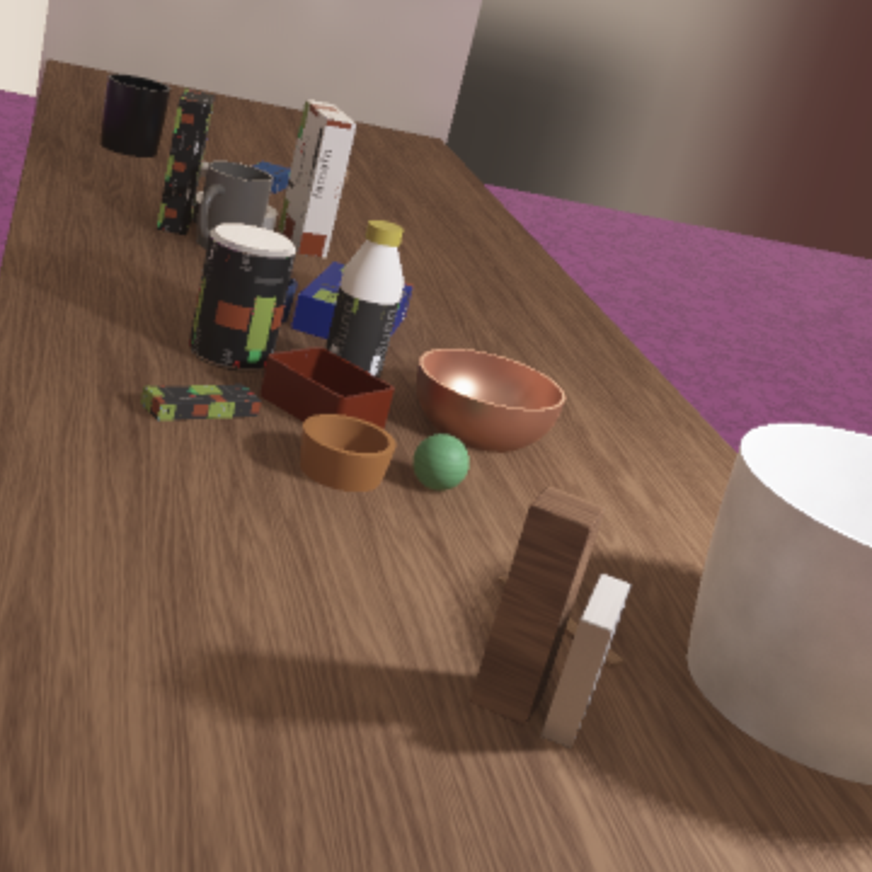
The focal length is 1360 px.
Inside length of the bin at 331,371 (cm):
8.5 centimetres
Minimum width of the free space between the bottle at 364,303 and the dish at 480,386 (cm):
3.2 centimetres
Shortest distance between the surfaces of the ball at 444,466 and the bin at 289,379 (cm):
7.1 centimetres
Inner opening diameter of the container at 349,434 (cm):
6.1 centimetres
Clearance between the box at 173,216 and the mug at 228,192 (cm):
1.0 centimetres
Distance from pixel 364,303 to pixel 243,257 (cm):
10.7 centimetres
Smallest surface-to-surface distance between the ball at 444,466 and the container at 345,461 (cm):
1.7 centimetres
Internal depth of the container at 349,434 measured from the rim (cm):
2.8 centimetres
